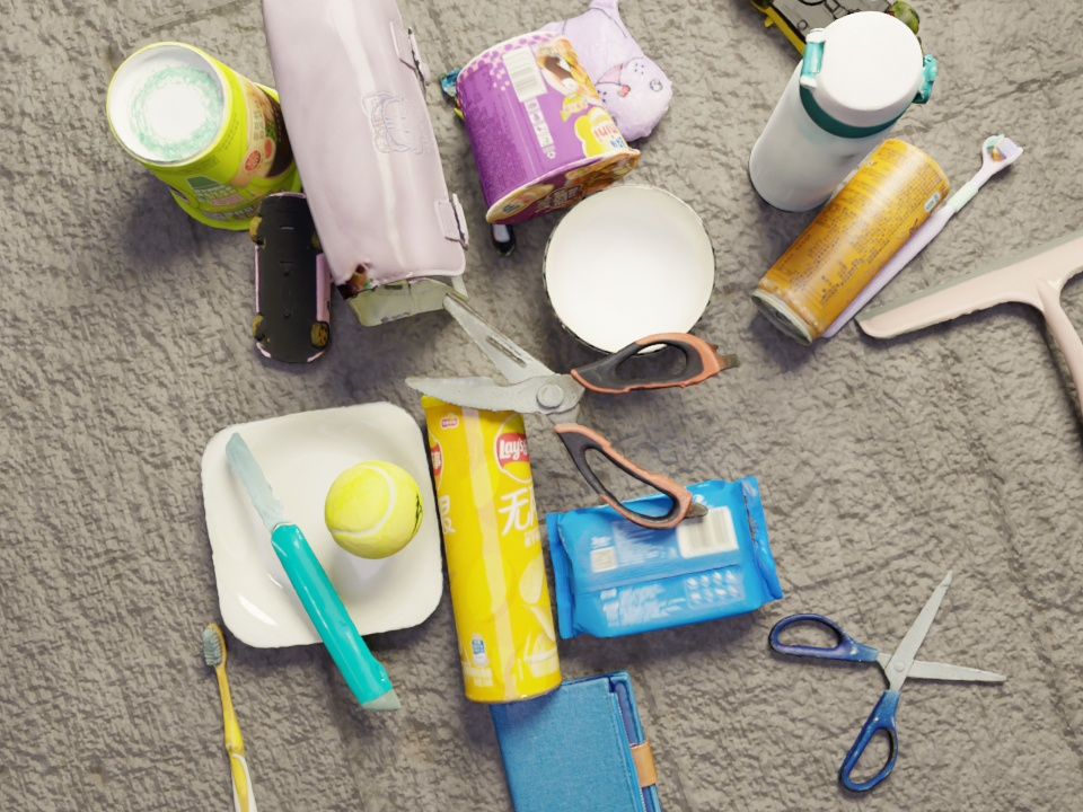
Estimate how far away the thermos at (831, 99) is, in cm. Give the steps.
Opposite edges: (751, 184), (909, 27)
True size across the line of sight ≈ 13.7 cm
Size in the image = √((909 − 751)² + (184 − 27)²) = 223 px
Focal length ≈ 1040 px
Depth = focal length × true size / size in the image = 1040 × 13.7 / 223 = 63.9 cm
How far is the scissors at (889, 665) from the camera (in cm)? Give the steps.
Opposite edges: (842, 763), (1005, 679)
True size across the line of sight ≈ 13.1 cm
Size in the image = √((1005 − 842)² + (763 − 679)²) = 183 px
Depth = focal length × true size / size in the image = 1040 × 13.1 / 183 = 74.4 cm
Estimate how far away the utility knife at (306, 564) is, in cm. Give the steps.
Opposite edges: (226, 443), (385, 710)
True size across the line of sight ≈ 21.5 cm
Size in the image = √((385 − 226)² + (710 − 443)²) = 311 px
Depth = focal length × true size / size in the image = 1040 × 21.5 / 311 = 71.9 cm
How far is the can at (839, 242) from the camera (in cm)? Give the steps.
Opposite edges: (927, 154), (774, 325)
True size across the line of sight ≈ 15.9 cm
Size in the image = √((927 − 774)² + (325 − 154)²) = 229 px
Depth = focal length × true size / size in the image = 1040 × 15.9 / 229 = 72.2 cm
